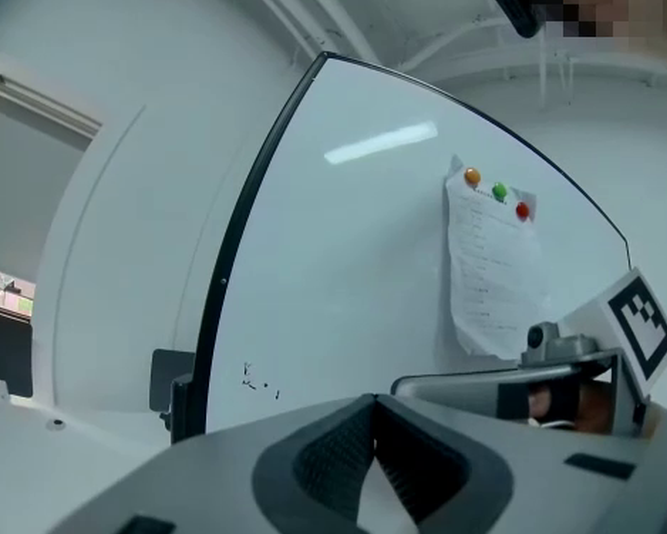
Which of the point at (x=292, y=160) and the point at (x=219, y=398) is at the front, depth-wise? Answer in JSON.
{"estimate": "point at (x=219, y=398)"}

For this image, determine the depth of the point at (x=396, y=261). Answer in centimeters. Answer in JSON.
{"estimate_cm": 25.2}

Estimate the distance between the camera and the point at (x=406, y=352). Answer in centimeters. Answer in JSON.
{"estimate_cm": 22.9}

